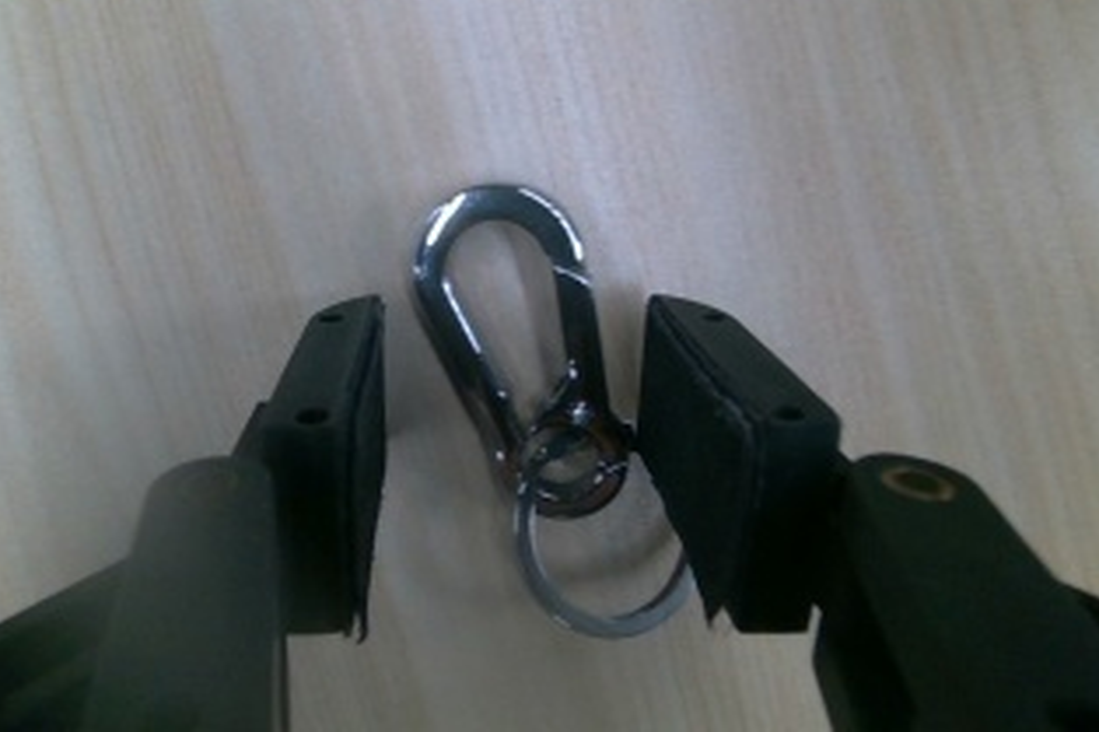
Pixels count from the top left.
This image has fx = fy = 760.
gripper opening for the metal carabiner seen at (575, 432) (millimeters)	22
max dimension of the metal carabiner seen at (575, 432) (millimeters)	50
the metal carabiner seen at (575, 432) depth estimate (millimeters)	111
